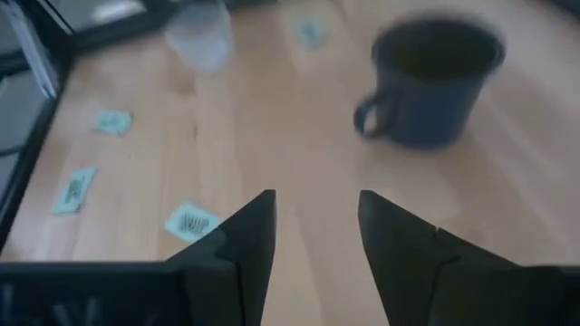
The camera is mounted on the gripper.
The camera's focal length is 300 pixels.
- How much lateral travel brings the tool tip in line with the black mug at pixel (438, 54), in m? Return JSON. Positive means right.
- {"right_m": 0.135}
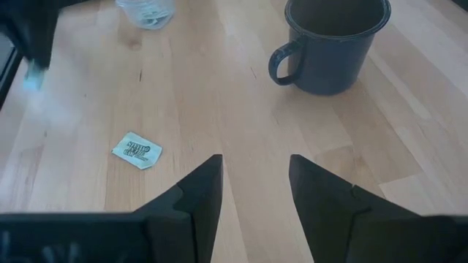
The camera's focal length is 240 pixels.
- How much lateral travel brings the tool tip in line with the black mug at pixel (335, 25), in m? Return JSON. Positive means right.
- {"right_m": 0.116}
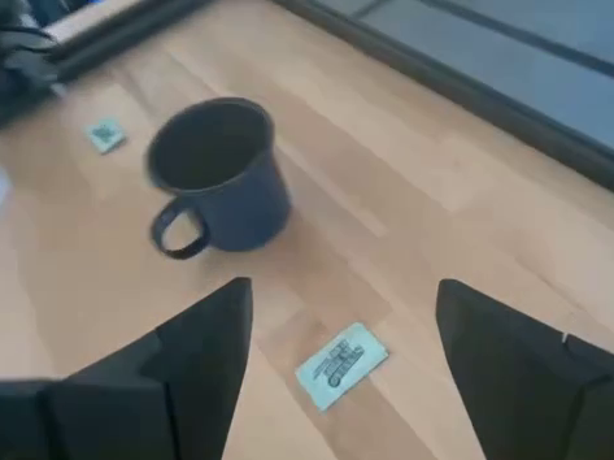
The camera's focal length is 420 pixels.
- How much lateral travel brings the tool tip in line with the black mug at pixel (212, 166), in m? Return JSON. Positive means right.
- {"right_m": -0.096}
